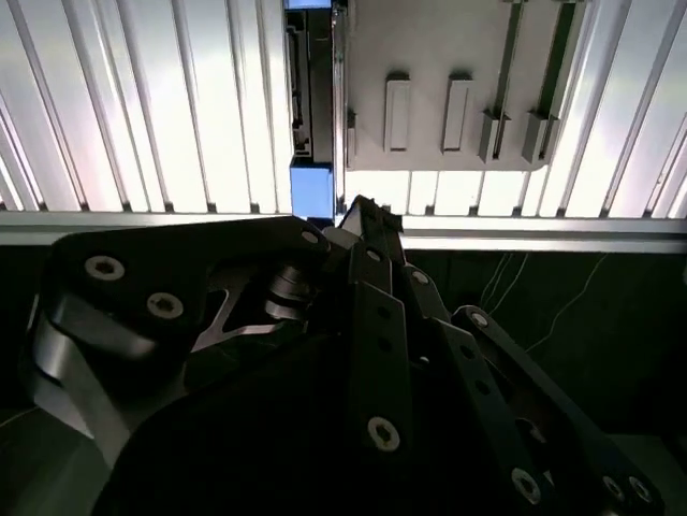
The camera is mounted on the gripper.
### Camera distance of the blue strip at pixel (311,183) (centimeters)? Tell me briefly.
Looking through the camera, the blue strip at pixel (311,183) is about 20.5 cm away.

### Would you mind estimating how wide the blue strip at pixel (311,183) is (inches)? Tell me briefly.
The physical width of the blue strip at pixel (311,183) comes out to 0.8 in.

